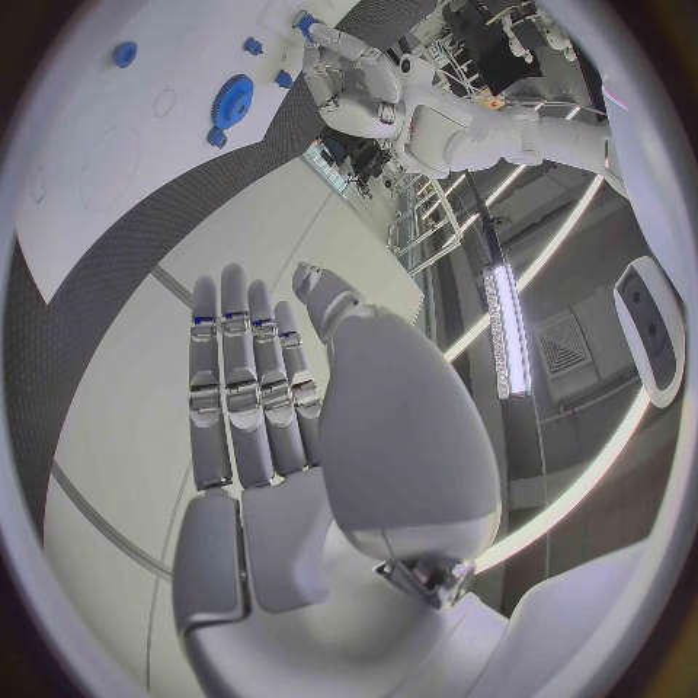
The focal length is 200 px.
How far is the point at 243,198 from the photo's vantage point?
1.11 m

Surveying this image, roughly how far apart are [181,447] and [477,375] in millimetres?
3199

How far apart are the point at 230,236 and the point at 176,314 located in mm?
539

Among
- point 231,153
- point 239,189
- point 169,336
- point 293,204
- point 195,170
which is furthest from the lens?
point 293,204

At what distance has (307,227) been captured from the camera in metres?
1.37

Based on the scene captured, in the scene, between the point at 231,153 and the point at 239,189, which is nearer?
the point at 231,153

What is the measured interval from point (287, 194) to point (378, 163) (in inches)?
47.70

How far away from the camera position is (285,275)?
4.453ft

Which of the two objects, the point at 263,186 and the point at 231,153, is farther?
the point at 263,186

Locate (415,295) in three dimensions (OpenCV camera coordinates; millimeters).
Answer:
(673, -401, 1743)

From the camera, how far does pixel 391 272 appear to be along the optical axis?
1614mm

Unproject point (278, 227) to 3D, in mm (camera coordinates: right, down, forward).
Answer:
(-465, -706, 1278)

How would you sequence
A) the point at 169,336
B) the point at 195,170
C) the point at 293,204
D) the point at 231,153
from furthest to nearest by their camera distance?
the point at 293,204 → the point at 169,336 → the point at 231,153 → the point at 195,170

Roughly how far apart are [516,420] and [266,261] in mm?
2794

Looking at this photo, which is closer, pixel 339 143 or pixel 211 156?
pixel 211 156

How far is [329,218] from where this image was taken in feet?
4.50

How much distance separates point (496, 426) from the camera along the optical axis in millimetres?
1925

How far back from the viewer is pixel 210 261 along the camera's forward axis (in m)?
1.07

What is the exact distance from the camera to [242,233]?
1.16m

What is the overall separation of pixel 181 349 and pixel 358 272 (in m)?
1.34

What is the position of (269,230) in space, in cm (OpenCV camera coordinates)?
(-52.0, -67.9, 125.1)

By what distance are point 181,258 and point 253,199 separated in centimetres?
58.3

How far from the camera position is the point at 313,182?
130.4 centimetres
